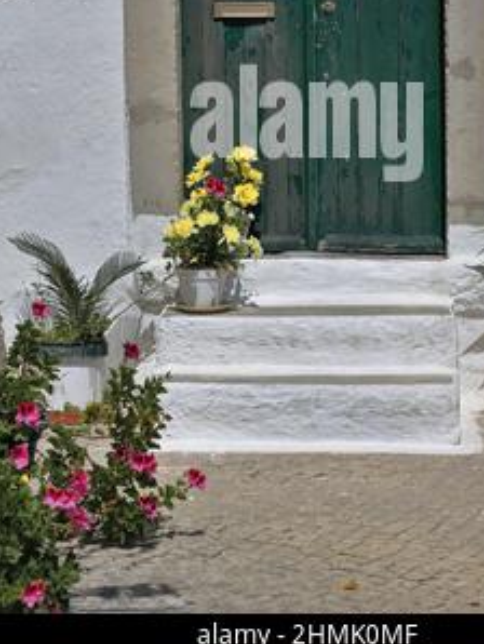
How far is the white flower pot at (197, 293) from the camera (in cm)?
736.7
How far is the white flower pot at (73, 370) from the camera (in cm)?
739.1
